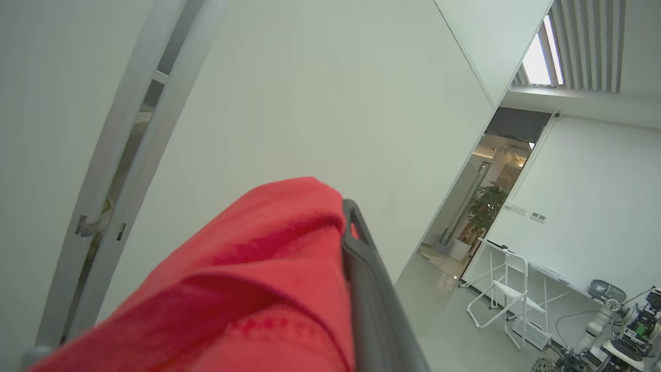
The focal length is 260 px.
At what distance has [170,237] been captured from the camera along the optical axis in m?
0.48

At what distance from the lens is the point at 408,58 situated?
612 millimetres

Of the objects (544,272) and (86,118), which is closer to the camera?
(86,118)

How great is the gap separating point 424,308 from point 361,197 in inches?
62.57

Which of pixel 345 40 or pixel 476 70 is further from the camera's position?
pixel 476 70

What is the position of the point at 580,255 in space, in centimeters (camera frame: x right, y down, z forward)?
(232.3, 47.0, 226.2)

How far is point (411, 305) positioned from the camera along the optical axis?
6.254 feet

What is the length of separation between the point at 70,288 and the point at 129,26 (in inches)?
17.37

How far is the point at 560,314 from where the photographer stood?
2.17 m

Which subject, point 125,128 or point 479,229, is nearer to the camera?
point 125,128

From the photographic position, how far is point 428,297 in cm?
217.4

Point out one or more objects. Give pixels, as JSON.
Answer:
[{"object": "red clothing", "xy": [257, 258]}]

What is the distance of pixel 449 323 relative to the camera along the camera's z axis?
6.055ft

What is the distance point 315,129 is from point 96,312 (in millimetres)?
561

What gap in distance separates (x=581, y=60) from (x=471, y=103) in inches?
86.35

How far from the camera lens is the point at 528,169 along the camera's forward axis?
276.3cm

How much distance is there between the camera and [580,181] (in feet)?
7.86

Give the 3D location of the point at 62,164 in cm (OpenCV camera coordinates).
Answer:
(-39.6, -6.1, 35.4)
